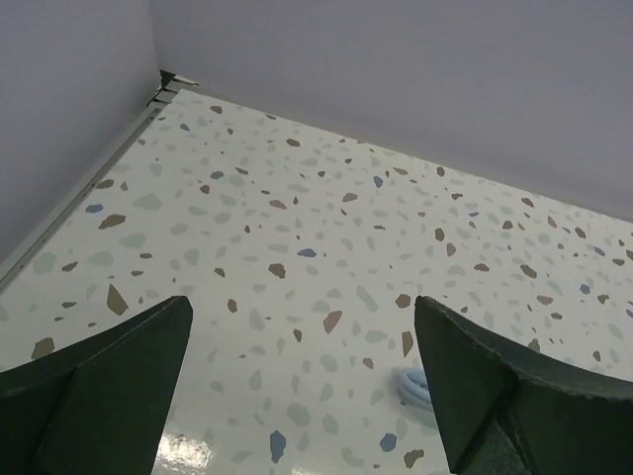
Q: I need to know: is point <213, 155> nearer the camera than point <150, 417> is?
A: nope
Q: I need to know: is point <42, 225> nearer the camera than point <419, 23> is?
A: yep
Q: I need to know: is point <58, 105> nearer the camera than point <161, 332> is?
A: nope
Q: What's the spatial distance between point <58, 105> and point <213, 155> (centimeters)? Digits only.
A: 16.0
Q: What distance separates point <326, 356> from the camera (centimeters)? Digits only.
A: 34.0
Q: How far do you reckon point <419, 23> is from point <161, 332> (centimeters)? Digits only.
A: 45.4
